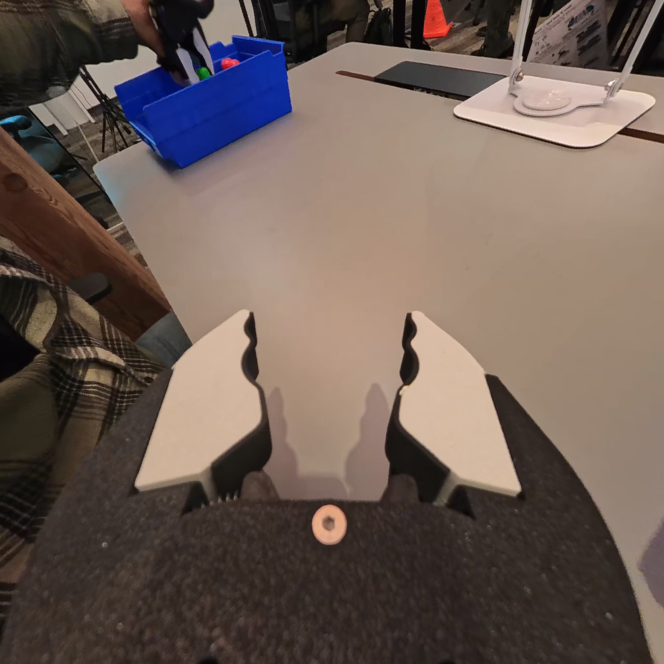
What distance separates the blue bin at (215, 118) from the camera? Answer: 50.9 cm.
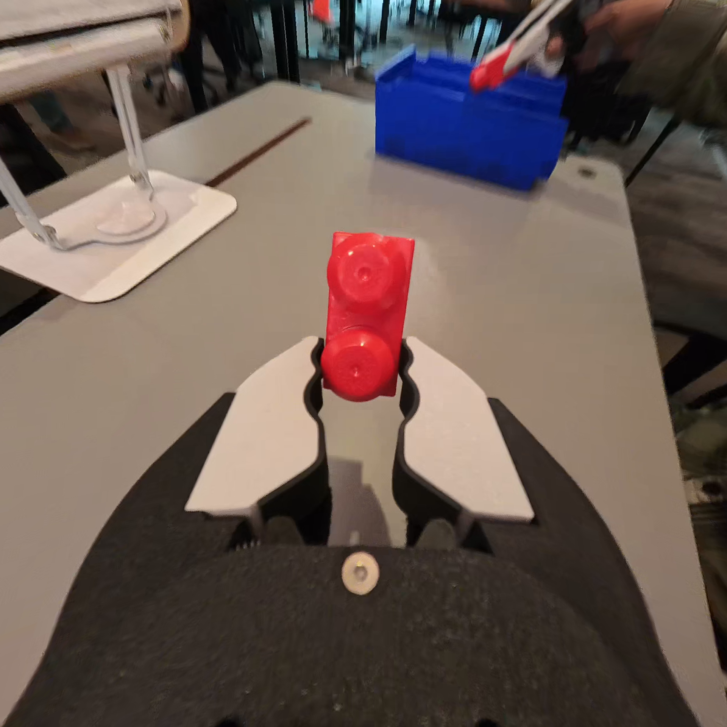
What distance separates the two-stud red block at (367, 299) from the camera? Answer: 10.2 cm.
